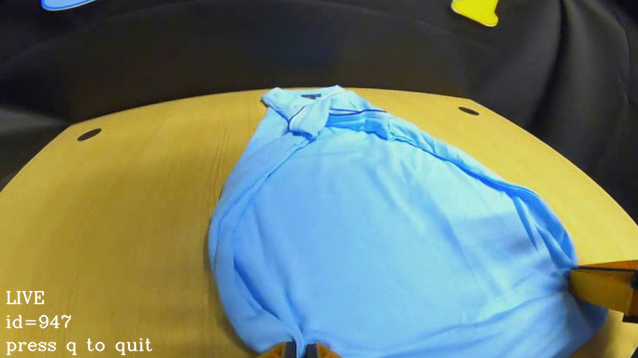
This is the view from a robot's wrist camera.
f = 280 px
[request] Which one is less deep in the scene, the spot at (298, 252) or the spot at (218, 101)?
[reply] the spot at (298, 252)
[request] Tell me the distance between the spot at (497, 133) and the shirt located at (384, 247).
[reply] around 46.5 centimetres
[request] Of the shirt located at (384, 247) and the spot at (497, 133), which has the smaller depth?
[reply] the shirt located at (384, 247)
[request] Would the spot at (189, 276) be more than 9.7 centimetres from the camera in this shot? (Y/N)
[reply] Y
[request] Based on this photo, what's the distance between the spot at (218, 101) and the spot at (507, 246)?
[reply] around 53.2 centimetres
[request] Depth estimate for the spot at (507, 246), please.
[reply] around 20.3 centimetres
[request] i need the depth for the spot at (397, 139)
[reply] around 36.0 centimetres
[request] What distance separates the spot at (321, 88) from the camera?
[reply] around 56.5 centimetres
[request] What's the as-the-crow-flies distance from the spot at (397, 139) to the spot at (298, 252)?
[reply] around 23.8 centimetres
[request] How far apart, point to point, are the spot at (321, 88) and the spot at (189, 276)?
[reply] around 50.2 centimetres
